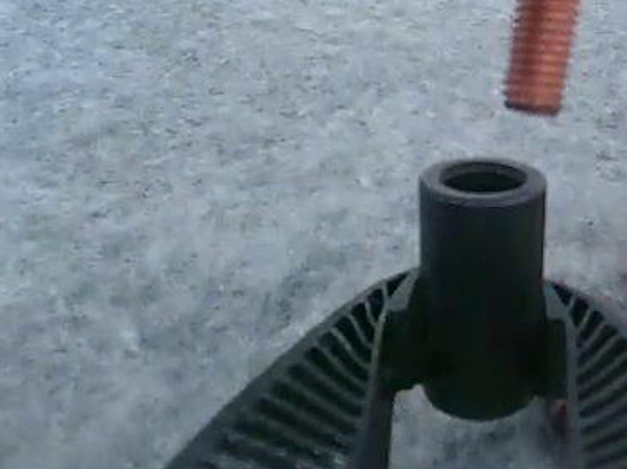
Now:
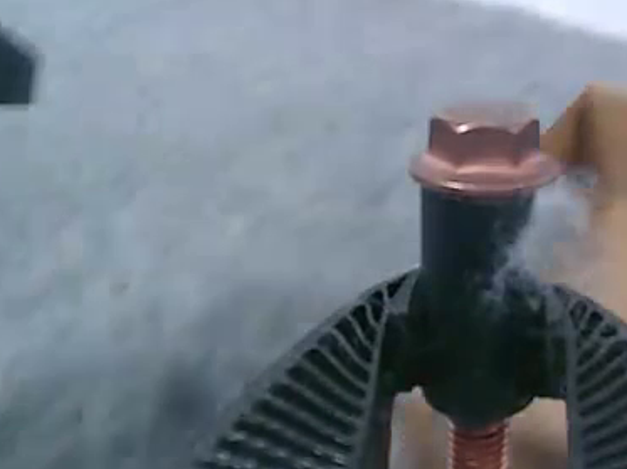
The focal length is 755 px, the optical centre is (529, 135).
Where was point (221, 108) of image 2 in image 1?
[455, 23]
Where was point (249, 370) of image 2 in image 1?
hidden
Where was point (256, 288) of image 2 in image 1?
hidden
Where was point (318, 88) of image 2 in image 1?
hidden
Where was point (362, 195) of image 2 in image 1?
[600, 123]
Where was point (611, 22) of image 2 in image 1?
out of view
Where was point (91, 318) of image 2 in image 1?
[360, 212]
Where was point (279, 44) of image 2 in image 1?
out of view
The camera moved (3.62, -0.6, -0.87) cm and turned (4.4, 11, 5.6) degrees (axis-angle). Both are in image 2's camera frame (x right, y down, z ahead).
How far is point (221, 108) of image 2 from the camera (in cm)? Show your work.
In image 1: (455, 23)
Lens distortion: small
Without the rotation = (455, 23) rotated by (-4.4, -11, -5.6) degrees = (297, 94)
Shift in x = 297 - 221 = 76 px
Pixels from centre = 297 - 529 = -232 px
Depth = (focal length * move right - pixels from centre * move ahead) / shift = (755 * 3.62 - (-232) * (-0.87)) / 76 = (2733.1 - 201.84) / 76 = 2531.26 / 76 = 33.3 cm
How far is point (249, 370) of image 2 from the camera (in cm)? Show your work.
In image 1: hidden, so can't triangulate
Depth by eye ~ 20.3 cm
